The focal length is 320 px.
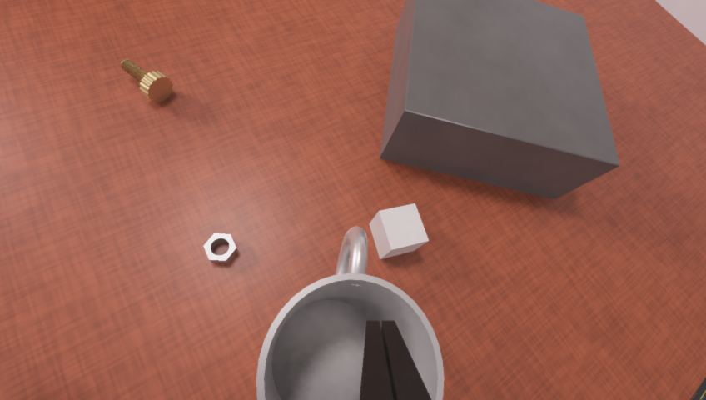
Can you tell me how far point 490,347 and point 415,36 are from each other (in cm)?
25.7

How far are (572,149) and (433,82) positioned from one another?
0.397ft

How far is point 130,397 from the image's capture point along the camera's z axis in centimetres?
19.3

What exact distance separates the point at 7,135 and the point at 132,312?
16.9cm

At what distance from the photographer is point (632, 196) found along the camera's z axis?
339 millimetres

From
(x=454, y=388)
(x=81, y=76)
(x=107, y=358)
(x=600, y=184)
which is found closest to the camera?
(x=107, y=358)

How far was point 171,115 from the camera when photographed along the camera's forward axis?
272mm

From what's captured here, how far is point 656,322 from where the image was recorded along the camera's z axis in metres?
0.284

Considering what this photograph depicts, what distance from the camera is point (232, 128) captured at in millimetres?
278

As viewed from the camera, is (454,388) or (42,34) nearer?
(454,388)

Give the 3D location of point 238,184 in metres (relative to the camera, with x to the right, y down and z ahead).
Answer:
(-0.093, -0.012, 0.259)

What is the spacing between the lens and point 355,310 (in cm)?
23.4

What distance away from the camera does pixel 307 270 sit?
243 mm

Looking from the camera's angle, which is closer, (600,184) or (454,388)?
(454,388)

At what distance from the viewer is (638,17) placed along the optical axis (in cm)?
48.7

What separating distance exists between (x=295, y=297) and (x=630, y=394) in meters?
0.291

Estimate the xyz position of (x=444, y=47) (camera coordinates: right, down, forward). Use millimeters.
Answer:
(76, -127, 267)
